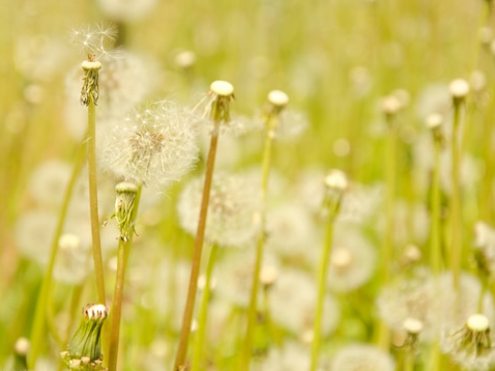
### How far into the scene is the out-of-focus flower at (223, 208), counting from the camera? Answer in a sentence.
The depth is 55.9 cm.

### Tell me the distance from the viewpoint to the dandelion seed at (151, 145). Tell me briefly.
46.3 cm from the camera.

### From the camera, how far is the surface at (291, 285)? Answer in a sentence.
It's roughly 76.4 cm from the lens.

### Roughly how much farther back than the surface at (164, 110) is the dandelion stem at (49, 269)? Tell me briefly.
Looks like 8.1 cm.

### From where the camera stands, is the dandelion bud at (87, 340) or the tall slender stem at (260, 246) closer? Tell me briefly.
The dandelion bud, I think.

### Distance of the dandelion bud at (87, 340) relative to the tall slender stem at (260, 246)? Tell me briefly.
Around 13.1 cm.

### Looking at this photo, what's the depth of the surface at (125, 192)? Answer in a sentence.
It's roughly 45.2 cm from the lens.

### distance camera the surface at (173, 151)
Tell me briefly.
About 46.8 cm.

